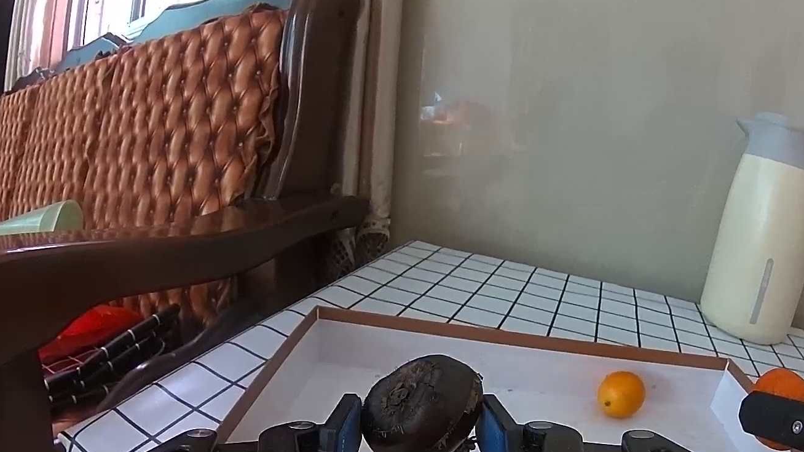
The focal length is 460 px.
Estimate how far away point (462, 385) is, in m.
0.133
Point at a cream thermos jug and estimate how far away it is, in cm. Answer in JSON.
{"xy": [760, 262], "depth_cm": 41.8}
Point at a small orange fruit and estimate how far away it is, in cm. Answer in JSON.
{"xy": [623, 390], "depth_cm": 29.3}
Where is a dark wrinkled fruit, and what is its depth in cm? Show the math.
Pixel: (421, 412)
Opposite edges: (366, 441), (480, 384)
Size in the image = √((480 - 366)² + (441 - 384)²) = 127 px
True size ≈ 3.8 cm
Depth = focal length · true size / size in the image = 460 · 3.8 / 127 = 13.8 cm
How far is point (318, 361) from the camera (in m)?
0.335
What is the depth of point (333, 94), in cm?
61.1
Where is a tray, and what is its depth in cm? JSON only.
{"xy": [340, 351], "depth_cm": 33.7}
